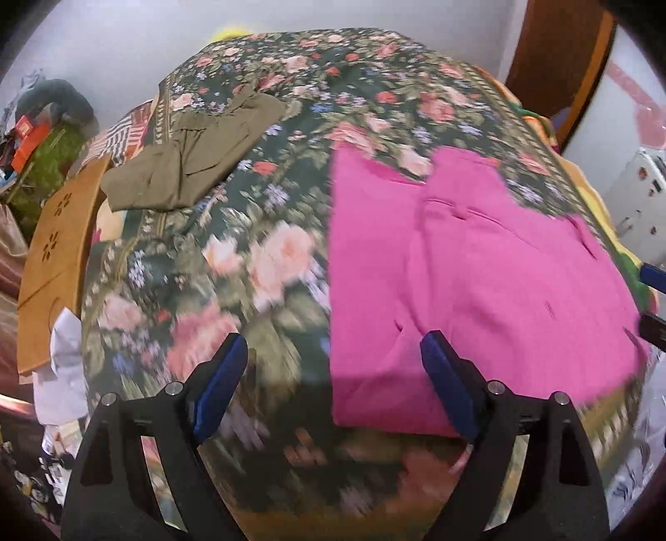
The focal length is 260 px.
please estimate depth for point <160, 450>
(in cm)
about 4.1 cm
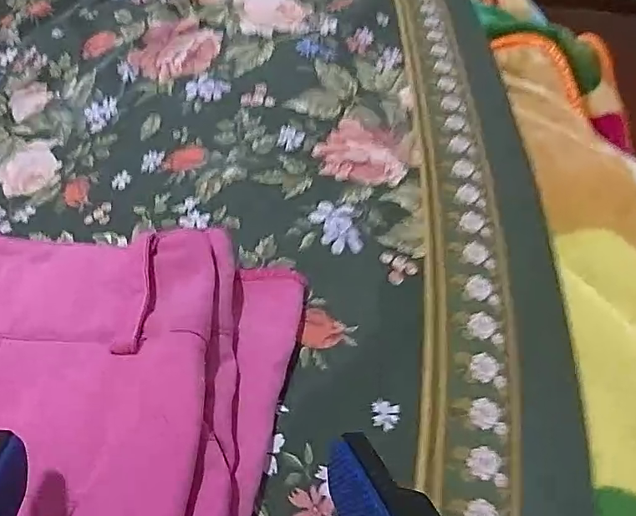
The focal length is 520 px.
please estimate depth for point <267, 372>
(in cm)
about 15.9 cm
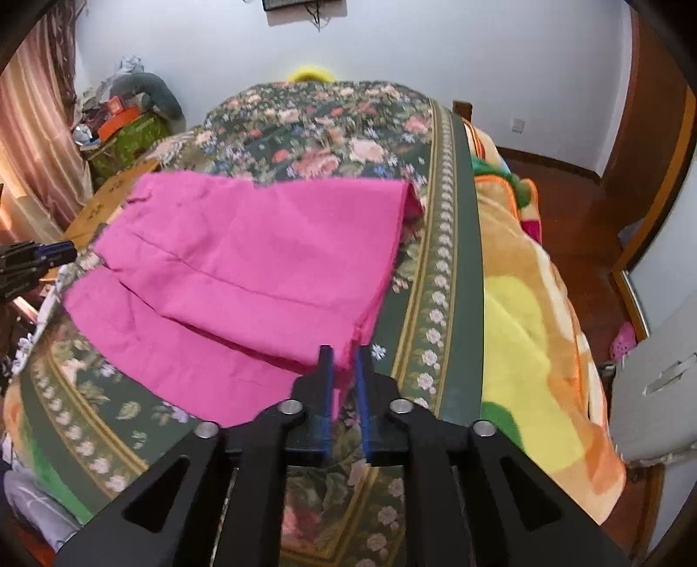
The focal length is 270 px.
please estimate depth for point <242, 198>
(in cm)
about 25.9 cm
